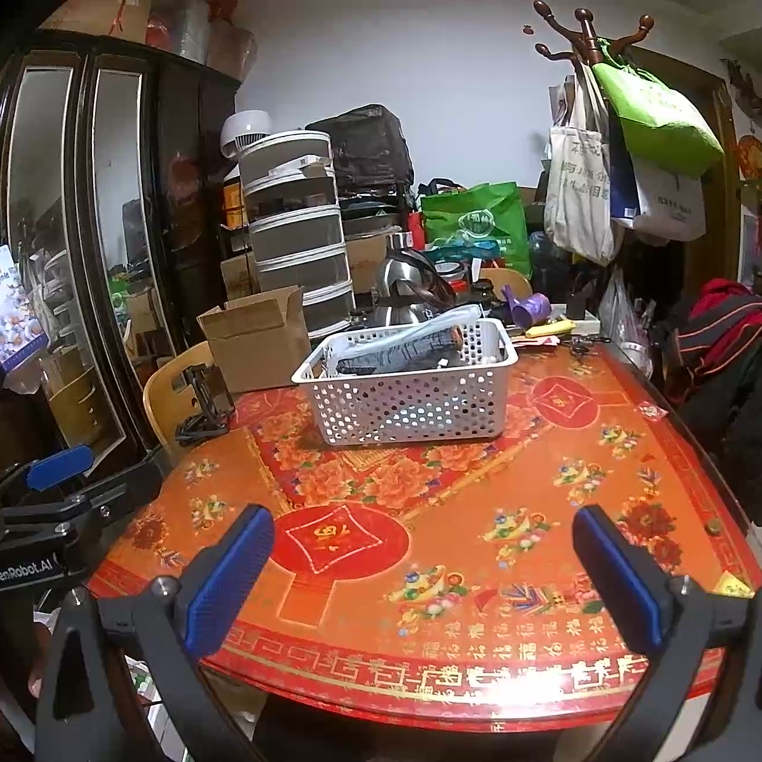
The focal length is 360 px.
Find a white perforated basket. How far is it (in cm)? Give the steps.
Pixel: (451, 403)
Edge pixels: (305, 391), (508, 376)
Span in the image = √((508 − 305)² + (391 − 376)²) = 204 px
Actual span ≈ 26.8 cm
Depth = focal length × actual span ÷ span in the image = 360 × 26.8 ÷ 204 = 47.3 cm
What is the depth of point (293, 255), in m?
0.742
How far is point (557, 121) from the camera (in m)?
0.770
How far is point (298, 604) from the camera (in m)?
0.303
